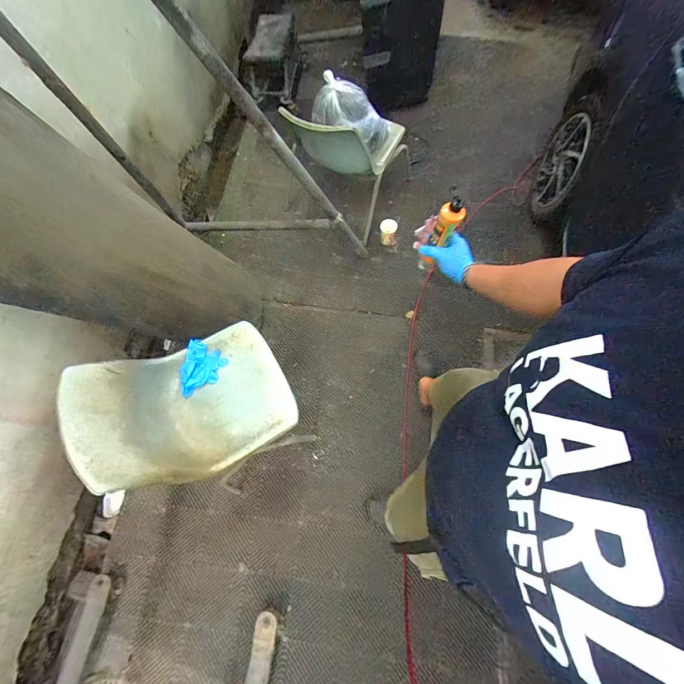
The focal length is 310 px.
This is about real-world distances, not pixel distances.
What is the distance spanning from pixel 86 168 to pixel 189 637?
69.78 inches

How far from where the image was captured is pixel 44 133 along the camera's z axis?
0.95m

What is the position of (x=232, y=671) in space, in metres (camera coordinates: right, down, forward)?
(-0.417, 1.259, 1.188)

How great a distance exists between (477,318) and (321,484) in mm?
1138

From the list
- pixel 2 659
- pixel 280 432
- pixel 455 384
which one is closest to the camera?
pixel 455 384

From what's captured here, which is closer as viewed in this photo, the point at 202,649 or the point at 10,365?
the point at 10,365

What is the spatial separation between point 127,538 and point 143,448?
794mm

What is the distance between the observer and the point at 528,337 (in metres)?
1.59

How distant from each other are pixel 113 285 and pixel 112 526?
122.2 cm

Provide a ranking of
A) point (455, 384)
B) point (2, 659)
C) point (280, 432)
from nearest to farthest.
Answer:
point (455, 384), point (280, 432), point (2, 659)

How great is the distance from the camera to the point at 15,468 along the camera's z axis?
113.2 centimetres

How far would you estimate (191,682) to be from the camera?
118.6 cm

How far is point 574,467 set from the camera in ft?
0.74

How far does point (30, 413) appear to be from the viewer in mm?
1149

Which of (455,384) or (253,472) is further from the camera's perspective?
(253,472)

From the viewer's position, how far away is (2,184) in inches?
31.83

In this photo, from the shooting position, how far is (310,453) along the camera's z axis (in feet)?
4.72

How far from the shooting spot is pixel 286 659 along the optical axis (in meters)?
1.20

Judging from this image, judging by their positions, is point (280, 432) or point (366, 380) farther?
point (366, 380)

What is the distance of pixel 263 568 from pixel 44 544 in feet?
2.95

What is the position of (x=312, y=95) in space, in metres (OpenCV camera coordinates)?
(-0.218, -1.831, 2.310)

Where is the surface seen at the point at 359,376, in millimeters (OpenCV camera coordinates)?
(86, 177, 1576)

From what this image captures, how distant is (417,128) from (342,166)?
0.84 metres
